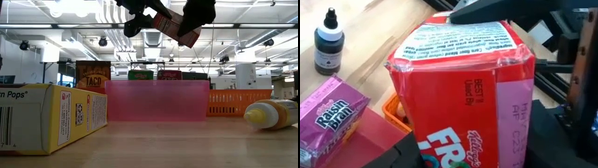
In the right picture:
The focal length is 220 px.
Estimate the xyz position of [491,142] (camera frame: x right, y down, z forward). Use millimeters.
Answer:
(13, 18, 66)

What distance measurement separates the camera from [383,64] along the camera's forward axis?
15.18 inches

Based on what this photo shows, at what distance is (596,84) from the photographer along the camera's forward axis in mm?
137

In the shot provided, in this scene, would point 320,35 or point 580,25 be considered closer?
point 320,35

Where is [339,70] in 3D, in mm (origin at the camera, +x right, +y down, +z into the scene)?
(-171, -22, 344)

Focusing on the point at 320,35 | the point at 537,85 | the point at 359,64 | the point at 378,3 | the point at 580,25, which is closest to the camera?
the point at 320,35

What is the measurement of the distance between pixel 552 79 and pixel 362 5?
493 millimetres

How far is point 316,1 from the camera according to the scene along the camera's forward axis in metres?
0.382

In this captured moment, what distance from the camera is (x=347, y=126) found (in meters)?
0.204

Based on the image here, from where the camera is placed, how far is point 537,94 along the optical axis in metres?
0.553

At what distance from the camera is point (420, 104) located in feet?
0.207

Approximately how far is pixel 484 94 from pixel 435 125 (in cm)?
1.7

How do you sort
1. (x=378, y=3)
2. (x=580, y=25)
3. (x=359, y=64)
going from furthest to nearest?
(x=580, y=25) > (x=378, y=3) > (x=359, y=64)

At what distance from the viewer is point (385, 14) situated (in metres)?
0.443

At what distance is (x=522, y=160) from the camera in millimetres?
71

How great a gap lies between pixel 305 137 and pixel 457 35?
0.512 ft

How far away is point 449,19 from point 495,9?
0.076ft

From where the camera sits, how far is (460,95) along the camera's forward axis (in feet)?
0.201

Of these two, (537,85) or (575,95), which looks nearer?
(575,95)

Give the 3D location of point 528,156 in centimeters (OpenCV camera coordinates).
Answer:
(2.7, 2.5, 7.5)

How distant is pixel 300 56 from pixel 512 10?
13.05 inches

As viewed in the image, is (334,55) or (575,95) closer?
(575,95)

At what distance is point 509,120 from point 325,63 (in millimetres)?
307
